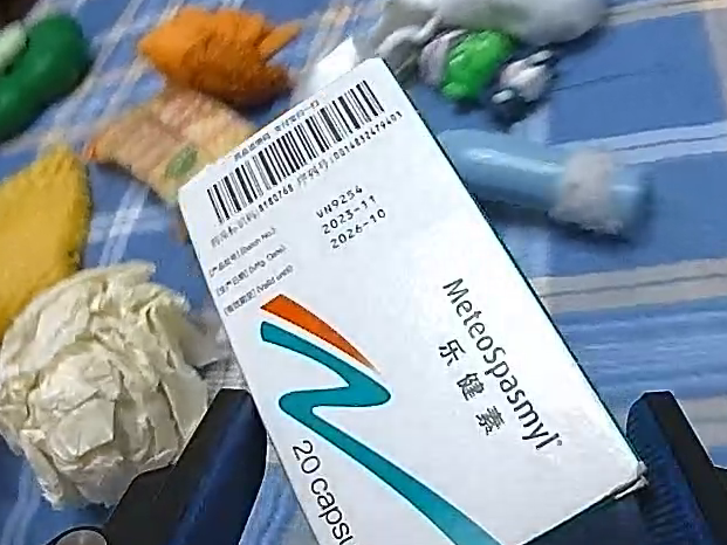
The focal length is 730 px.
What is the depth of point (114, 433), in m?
0.14
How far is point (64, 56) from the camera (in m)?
0.34
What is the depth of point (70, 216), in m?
0.25
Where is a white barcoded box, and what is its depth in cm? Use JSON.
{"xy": [432, 416], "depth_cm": 10.4}
